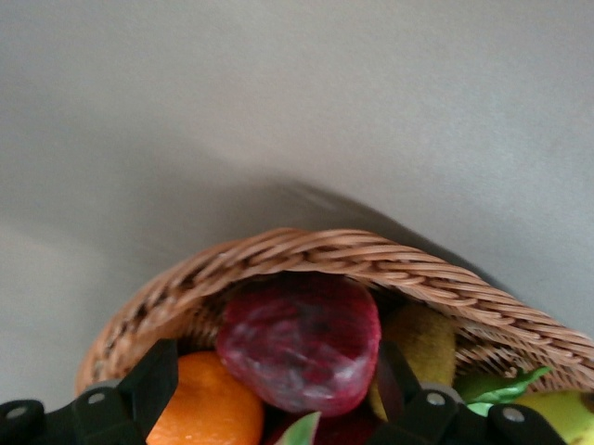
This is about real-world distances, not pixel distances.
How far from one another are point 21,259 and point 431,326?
0.252 m

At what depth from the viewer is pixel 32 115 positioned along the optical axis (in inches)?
7.55

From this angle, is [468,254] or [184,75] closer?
[184,75]

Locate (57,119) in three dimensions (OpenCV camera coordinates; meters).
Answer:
(-0.131, -0.058, 0.193)

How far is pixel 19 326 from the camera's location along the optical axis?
0.244m

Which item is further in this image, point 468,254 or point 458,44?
point 468,254

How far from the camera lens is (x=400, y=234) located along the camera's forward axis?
22.1cm

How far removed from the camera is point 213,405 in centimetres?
18.9

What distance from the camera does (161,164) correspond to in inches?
7.99

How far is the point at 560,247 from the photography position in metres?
0.226

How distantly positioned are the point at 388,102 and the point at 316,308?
0.114 meters

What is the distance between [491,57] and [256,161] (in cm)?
13.5

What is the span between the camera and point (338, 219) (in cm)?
21.7

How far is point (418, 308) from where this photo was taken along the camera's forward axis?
0.679 feet

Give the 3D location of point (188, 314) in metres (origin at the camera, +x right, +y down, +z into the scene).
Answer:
(-0.067, 0.053, 0.216)

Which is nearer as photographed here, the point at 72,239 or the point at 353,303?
the point at 353,303

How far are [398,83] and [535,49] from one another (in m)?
0.071

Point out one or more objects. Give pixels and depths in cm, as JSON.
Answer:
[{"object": "orange", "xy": [200, 408], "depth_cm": 18.7}, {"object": "dark red apple", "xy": [302, 344], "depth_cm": 16.0}]
